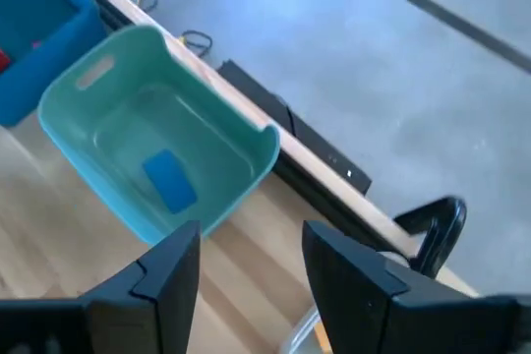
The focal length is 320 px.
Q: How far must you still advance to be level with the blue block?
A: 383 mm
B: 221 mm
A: B
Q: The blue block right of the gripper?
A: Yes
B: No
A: B
